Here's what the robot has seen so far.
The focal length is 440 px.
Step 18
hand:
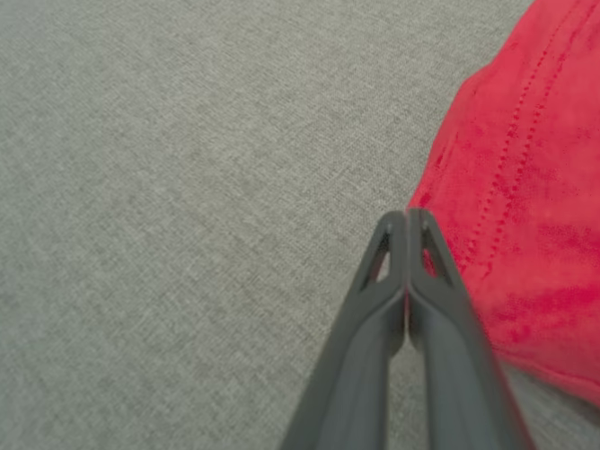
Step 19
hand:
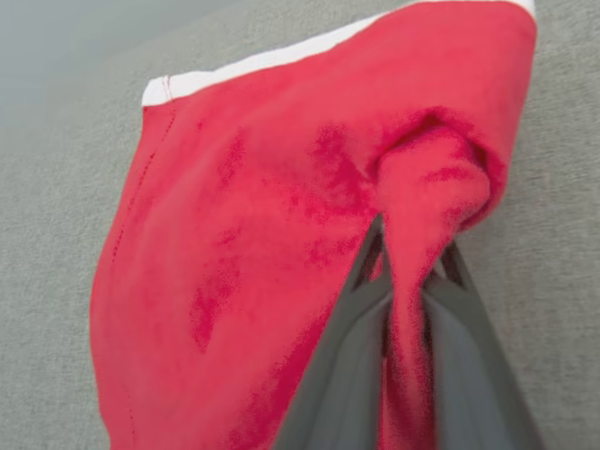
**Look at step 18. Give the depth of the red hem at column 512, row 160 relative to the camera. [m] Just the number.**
0.098

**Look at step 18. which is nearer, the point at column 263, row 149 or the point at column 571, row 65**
point at column 571, row 65

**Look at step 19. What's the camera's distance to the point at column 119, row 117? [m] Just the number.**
0.294

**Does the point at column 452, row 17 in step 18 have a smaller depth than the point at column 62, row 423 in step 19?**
yes

